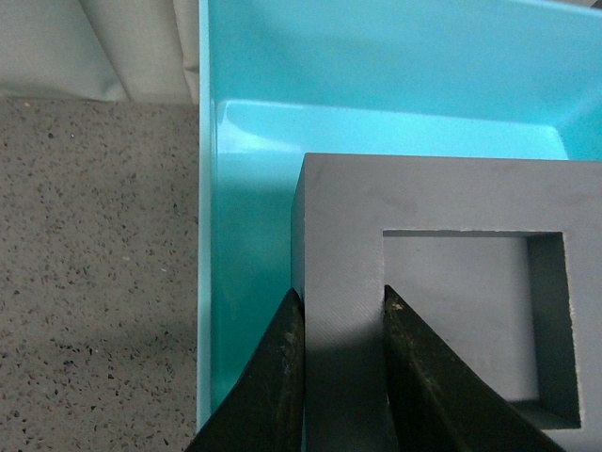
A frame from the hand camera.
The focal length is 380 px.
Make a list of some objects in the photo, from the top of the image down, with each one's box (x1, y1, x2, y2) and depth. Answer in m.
light blue plastic bin: [198, 0, 602, 426]; 0.247 m
white curtain: [0, 0, 198, 104]; 0.221 m

